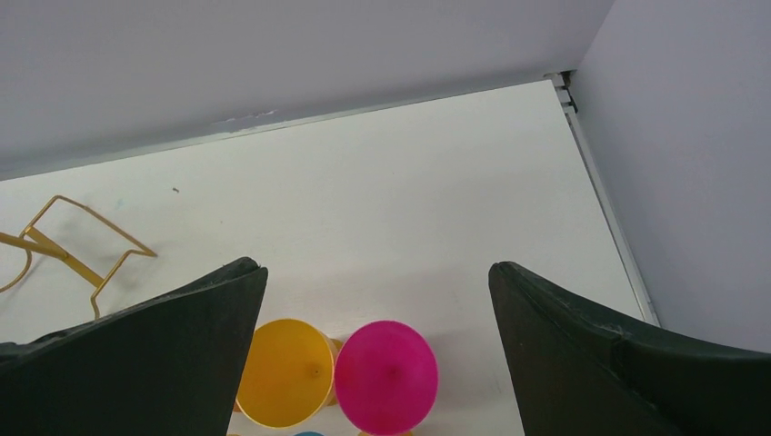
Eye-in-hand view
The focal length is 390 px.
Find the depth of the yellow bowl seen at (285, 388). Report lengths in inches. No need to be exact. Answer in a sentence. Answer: The distance from the camera to the yellow bowl seen at (285, 388) comes out to 14 inches.
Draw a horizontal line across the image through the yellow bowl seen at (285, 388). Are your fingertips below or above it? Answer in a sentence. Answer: In the image, the fingertips are above the yellow bowl seen at (285, 388).
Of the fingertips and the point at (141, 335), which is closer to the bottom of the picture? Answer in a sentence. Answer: The point at (141, 335) is closer to the bottom edge than the fingertips.
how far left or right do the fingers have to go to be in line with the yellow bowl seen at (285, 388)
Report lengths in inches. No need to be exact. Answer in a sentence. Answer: The lateral shift required before the jaws line up with the yellow bowl seen at (285, 388) is 3 inches to the left.
